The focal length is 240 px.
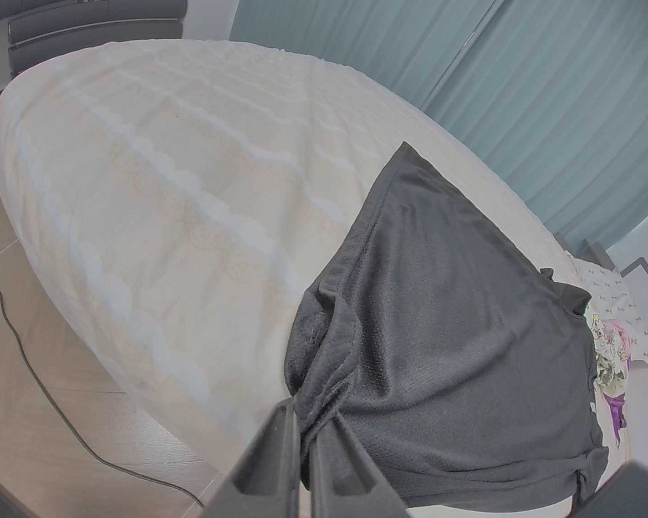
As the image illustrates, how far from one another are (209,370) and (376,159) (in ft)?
0.965

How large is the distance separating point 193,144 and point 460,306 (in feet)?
0.823

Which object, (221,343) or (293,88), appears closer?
(221,343)

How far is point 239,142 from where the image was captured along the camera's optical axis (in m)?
0.185

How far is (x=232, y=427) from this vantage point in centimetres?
8.1

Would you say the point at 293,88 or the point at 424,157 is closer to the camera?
the point at 293,88

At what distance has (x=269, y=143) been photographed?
201 mm

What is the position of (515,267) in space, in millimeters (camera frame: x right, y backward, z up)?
(288, -302, -7)

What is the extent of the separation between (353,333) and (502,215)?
22.53 inches

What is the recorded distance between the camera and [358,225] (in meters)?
0.184

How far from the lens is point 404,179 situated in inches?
10.97

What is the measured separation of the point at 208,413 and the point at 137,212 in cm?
11.2

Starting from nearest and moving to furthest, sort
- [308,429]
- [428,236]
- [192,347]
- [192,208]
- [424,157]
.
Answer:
[308,429]
[192,347]
[192,208]
[428,236]
[424,157]

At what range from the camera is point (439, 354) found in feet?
0.463

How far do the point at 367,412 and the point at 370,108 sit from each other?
596mm

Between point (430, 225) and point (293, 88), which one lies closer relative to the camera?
point (430, 225)

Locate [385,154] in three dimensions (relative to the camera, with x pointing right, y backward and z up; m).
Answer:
(0.087, -0.318, 0.147)

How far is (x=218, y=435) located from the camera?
0.273 ft

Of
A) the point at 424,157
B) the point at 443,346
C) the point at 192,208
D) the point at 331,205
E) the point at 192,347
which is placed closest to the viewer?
the point at 192,347

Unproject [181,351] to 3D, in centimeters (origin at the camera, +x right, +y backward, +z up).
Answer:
(-6.0, -8.5, -3.9)

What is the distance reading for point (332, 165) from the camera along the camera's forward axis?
0.748 ft

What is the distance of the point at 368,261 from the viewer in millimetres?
161

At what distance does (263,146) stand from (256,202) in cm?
7.6
